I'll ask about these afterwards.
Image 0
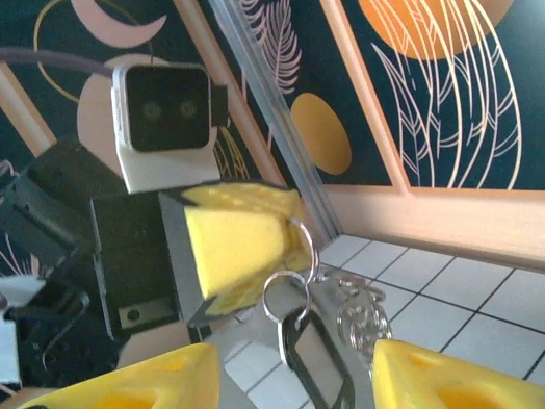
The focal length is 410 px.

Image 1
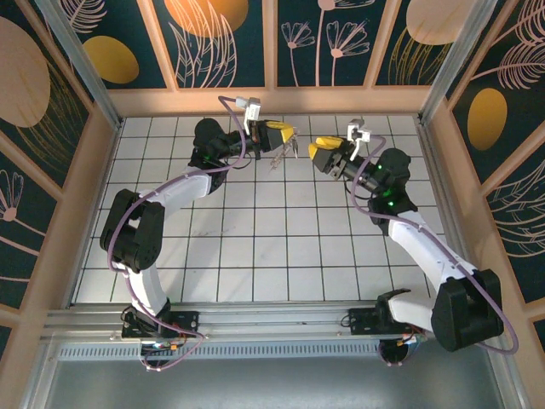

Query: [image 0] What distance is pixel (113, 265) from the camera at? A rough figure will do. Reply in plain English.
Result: I'd estimate 189 mm.
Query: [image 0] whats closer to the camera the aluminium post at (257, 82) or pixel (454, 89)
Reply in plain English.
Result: It looks like pixel (454, 89) is nearer.
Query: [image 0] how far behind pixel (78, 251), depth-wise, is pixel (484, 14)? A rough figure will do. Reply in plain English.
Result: 196 mm farther.
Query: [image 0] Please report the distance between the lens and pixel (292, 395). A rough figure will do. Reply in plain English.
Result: It's 553 mm away.
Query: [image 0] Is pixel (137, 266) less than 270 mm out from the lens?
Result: Yep.
